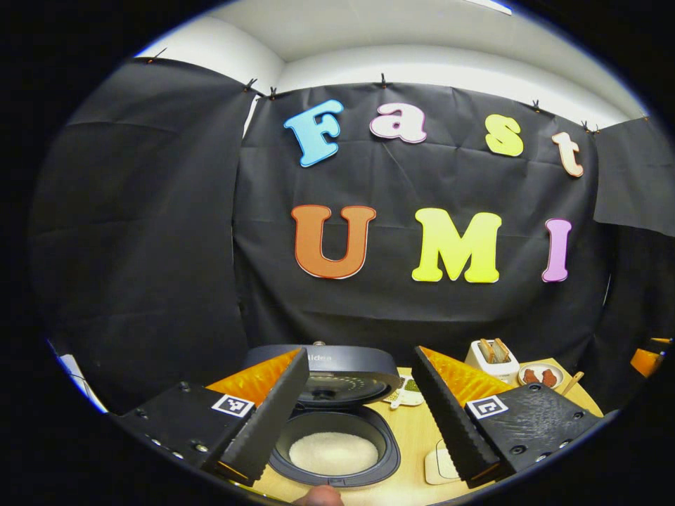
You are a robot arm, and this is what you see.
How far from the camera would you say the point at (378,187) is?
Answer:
78.2 cm.
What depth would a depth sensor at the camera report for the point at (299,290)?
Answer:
84.6 cm.
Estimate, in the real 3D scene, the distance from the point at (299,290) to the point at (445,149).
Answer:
84.3 cm.
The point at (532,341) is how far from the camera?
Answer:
56.2 cm.
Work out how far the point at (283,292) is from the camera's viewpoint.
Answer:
85.6 cm.
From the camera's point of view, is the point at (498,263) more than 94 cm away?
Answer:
Nope.
